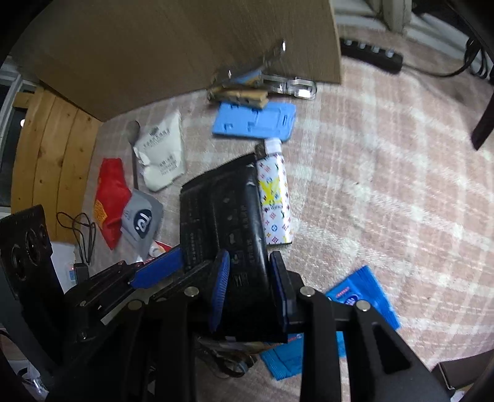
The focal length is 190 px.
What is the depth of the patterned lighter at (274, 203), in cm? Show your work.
Real size ≈ 8.1 cm
Endpoints: (267, 139), (280, 244)
Size in the image = √((280 − 267)² + (244 − 139)²) = 106 px
Distance from the camera = focal length × real size / size in the image = 190 × 8.1 / 106 = 14.5 cm
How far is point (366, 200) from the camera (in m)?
0.11
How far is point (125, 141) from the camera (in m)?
0.26
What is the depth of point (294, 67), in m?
0.14
